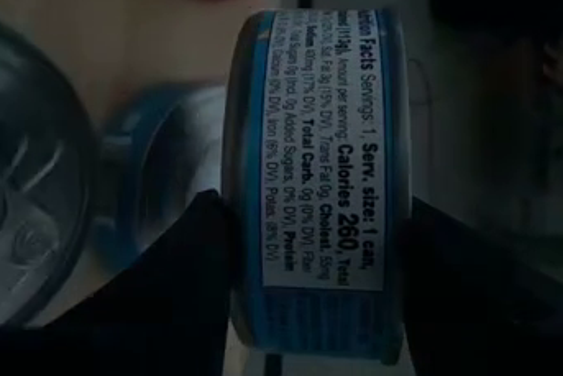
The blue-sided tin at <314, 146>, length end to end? Approximately 6.7 cm
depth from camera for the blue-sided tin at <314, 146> Approximately 9.1 cm
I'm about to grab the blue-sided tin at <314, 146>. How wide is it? Approximately 3.2 cm
